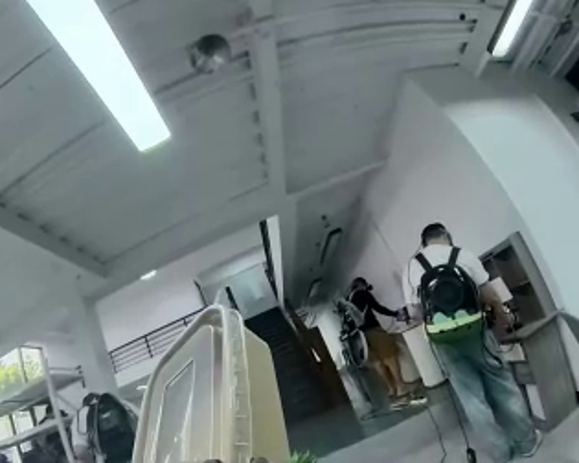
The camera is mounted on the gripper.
Work out how far the spot at pixel (94, 355) is from the spot at pixel (250, 212). Measure in m.

approx. 2.25 m

Find the real distance, not the image one, between the spot at pixel (383, 335) and the spot at pixel (68, 261). Measure in m.

approx. 3.68 m

in the picture how much farther away the spot at pixel (355, 245) is than the spot at pixel (383, 335)
Measure in m.

approx. 1.35 m

distance from the spot at pixel (70, 454) to the spot at pixel (355, 245)? Measure in m.

approx. 4.74 m

